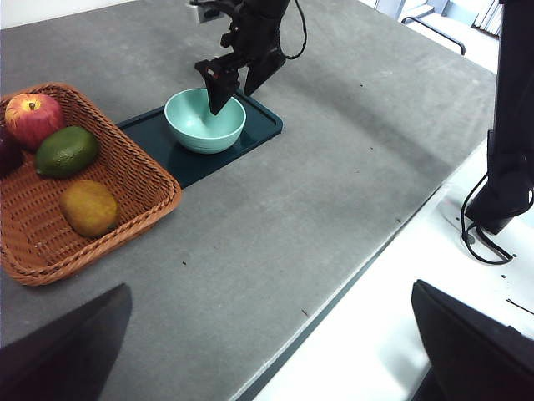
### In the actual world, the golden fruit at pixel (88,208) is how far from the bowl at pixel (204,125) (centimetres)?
25.5cm.

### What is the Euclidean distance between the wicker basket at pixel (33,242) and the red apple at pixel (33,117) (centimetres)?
16.1cm.

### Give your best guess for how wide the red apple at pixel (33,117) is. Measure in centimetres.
7.3cm.

